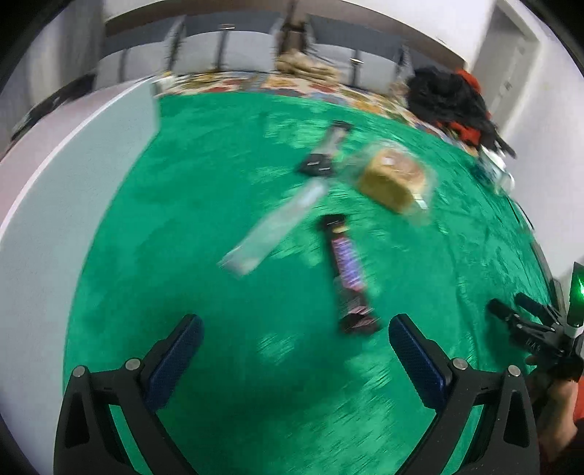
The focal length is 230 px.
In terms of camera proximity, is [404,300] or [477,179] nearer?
[404,300]

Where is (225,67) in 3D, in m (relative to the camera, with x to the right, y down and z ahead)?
(-0.336, -0.891, 0.780)

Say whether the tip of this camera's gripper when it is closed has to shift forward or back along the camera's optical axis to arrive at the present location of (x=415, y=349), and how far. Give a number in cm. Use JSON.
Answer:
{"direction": "back", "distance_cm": 5.2}

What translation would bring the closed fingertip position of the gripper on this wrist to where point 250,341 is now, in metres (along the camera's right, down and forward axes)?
(-0.029, 0.026, 0.010)

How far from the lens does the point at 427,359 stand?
68 mm

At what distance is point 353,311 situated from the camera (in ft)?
0.49

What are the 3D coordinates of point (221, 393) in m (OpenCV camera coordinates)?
(-0.046, 0.090, 0.117)

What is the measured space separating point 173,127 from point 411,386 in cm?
44.9

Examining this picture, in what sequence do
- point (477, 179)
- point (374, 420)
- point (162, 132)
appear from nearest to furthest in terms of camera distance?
point (374, 420) → point (162, 132) → point (477, 179)

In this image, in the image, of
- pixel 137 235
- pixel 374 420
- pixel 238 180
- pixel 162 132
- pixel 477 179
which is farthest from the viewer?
pixel 477 179

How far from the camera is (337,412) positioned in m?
0.12

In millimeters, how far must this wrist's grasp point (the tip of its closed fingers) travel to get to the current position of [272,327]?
30

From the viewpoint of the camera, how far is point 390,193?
230 mm

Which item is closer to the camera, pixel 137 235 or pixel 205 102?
pixel 137 235

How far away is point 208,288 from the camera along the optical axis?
0.16m

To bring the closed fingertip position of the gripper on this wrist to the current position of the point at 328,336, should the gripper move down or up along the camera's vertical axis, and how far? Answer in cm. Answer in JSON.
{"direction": "down", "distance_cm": 2.6}

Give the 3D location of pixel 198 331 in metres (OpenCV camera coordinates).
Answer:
(-0.050, 0.041, 0.104)

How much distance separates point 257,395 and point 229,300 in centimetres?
7.0

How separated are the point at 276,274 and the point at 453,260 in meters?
0.21

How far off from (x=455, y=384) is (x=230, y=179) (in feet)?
0.82

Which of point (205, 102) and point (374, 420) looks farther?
point (205, 102)

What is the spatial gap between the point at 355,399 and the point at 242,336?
0.09m

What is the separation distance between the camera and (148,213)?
0.19m

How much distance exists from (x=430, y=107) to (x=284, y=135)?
1052 millimetres

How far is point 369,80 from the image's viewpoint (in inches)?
35.64

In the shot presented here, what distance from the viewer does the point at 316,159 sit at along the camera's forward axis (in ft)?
0.83

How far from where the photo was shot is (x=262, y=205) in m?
0.21
